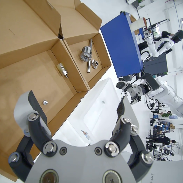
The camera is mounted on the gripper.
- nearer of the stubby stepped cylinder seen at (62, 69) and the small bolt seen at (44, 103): The small bolt.
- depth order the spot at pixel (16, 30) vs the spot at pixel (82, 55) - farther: The spot at pixel (82, 55).
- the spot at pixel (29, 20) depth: 8in.
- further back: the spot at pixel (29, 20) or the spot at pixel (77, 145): The spot at pixel (77, 145).
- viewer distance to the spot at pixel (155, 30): 191in.
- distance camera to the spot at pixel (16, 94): 8in.
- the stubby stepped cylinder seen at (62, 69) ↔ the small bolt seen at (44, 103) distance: 5in.
